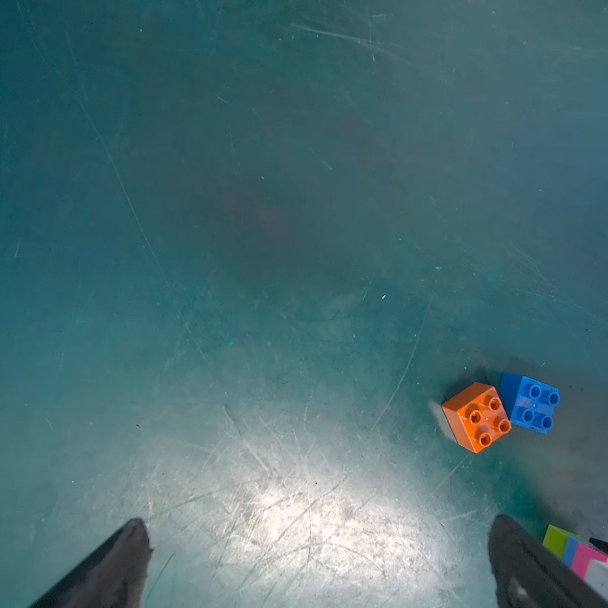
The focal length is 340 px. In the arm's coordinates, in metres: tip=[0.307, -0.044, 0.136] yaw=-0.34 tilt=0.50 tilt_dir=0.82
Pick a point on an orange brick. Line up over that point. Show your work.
Orange brick: at (474, 410)
Going straight down, the gripper lands at: (278, 402)
Gap right in the picture ≈ 0.123 m
Gap up in the picture ≈ -0.007 m
Picture right, in the arm's axes = (cos(yaw), sin(yaw)) = (cos(-0.34), sin(-0.34)) = (0.943, -0.333)
Picture up, in the arm's axes = (-sin(yaw), cos(yaw)) = (0.333, 0.943)
Move = gap right × picture right + gap up × picture up = 0.123 × (0.943, -0.333) + (-0.007) × (0.333, 0.943) = (0.114, -0.048) m
Goal = tip + move = (0.307, -0.044) + (0.114, -0.048) = (0.421, -0.092) m
Length of the move = √(0.114² + (-0.048)²) = 0.124 m
Lined up before the move (within 0.02 m)? 0.124 ≥ 0.02, so no
